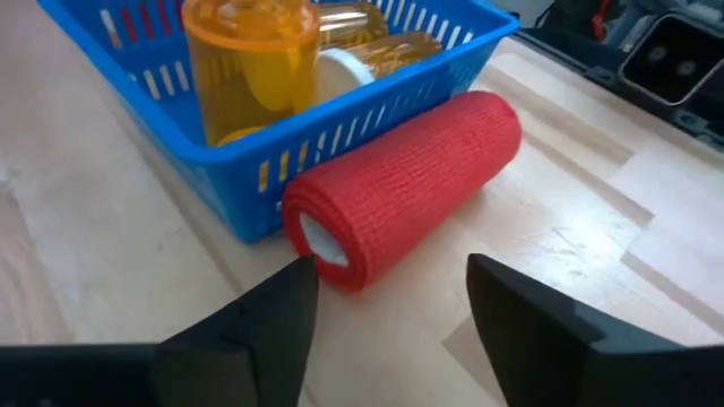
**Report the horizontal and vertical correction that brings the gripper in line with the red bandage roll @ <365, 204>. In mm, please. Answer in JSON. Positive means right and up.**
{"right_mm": -10, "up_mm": 20}

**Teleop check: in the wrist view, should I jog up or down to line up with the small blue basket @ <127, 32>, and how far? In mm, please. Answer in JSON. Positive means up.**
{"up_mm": 72}

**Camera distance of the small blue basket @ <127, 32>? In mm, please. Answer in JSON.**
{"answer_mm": 146}

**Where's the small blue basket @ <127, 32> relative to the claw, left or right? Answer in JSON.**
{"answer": "left"}

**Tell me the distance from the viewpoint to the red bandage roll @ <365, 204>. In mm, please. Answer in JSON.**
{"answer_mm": 104}

